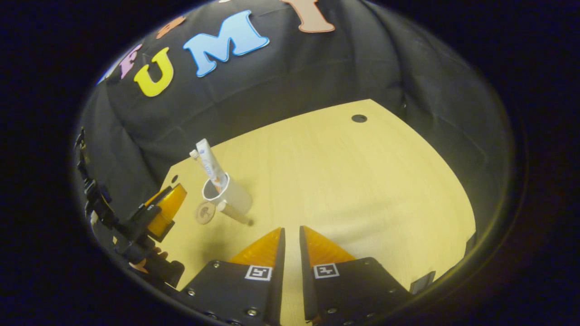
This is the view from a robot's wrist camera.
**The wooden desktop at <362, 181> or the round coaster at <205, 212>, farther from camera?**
the round coaster

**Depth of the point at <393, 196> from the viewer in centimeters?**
23.3 cm

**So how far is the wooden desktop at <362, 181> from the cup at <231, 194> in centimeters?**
27.7 cm

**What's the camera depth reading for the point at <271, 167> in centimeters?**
40.1 cm

